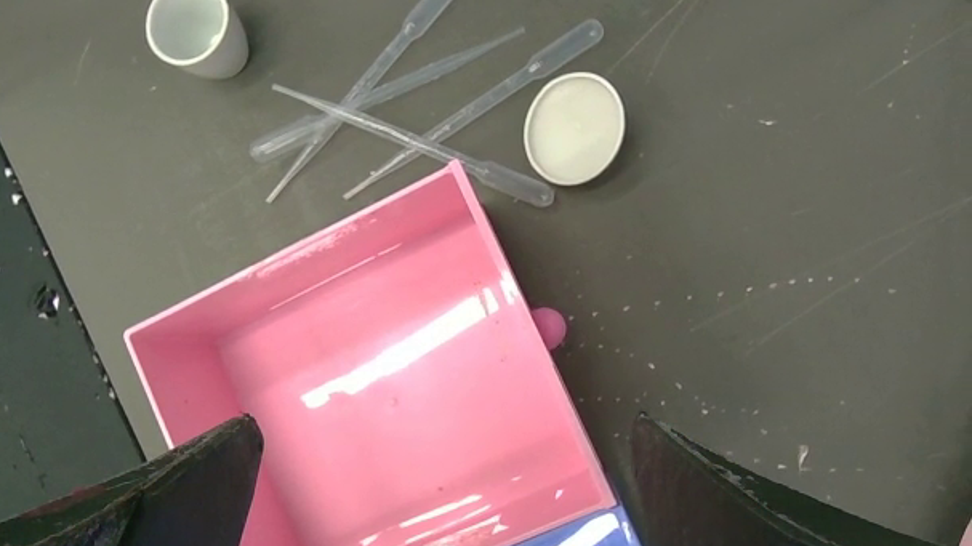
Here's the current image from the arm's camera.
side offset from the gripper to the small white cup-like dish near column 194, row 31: 137mm to the left.
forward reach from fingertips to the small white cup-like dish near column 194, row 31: 263mm.
